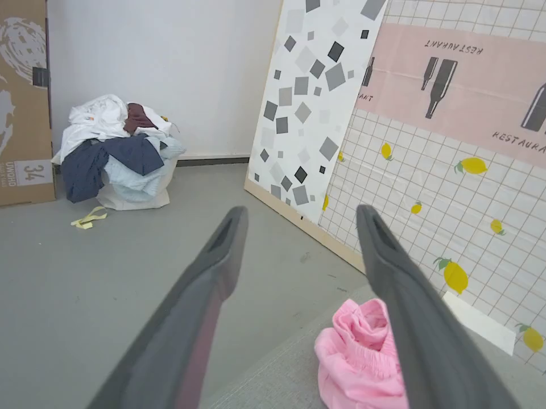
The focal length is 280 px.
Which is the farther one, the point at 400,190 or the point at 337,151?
the point at 337,151

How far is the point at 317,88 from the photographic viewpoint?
1134 millimetres

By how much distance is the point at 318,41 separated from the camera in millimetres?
1087

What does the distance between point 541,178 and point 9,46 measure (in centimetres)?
159.7

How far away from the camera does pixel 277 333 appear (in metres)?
0.822

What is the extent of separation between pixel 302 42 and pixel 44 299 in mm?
1257

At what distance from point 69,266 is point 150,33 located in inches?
41.67

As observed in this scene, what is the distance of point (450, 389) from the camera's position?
5.0 centimetres

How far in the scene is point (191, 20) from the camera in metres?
1.345

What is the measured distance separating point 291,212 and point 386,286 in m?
1.295

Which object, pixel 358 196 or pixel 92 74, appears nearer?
pixel 358 196

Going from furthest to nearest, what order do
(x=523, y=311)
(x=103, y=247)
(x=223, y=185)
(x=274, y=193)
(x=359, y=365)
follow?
(x=223, y=185), (x=274, y=193), (x=103, y=247), (x=523, y=311), (x=359, y=365)

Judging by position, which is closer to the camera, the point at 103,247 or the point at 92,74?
the point at 103,247

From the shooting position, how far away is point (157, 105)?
1.461m

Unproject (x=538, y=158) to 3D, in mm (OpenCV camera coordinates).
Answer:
(711, -121, 675)

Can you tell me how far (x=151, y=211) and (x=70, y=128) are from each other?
437mm

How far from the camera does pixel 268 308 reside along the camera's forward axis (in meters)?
0.896

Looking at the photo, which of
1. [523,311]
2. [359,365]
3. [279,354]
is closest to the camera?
[359,365]

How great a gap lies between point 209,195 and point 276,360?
4.004ft

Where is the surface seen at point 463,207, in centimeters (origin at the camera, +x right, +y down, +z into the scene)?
(59.5, 0.8, 82.7)

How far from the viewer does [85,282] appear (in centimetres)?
84.2

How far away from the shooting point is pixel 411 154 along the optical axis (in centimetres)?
91.3

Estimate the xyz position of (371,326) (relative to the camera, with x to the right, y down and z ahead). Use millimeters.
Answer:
(130, 160, 362)
